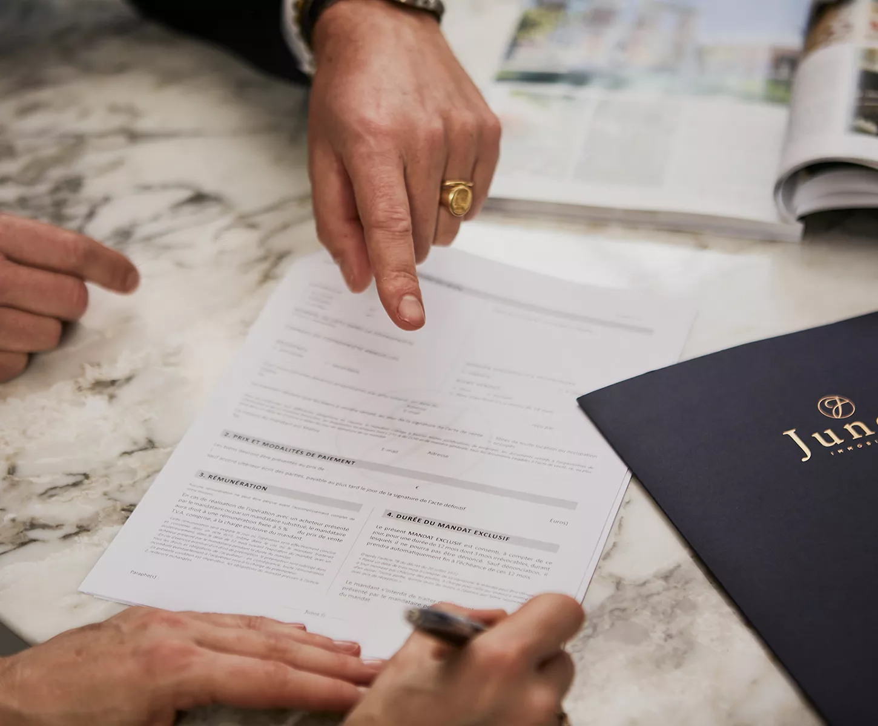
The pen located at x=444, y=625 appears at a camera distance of 0.59 meters.
